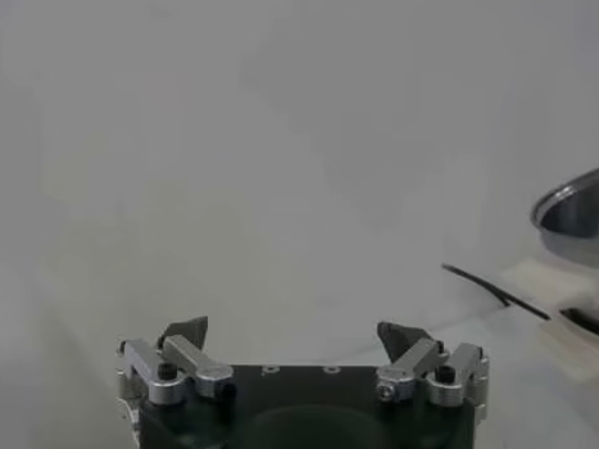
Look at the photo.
1. Point [57, 76] is it farther from camera than point [509, 439]? True or false?
true
2. If I'm looking through this camera, how far away is point [145, 84], in cm?
I'd estimate 62.7 cm.
3. If I'm looking through this camera, how far away is point [312, 125], in cm?
64.0 cm, roughly.
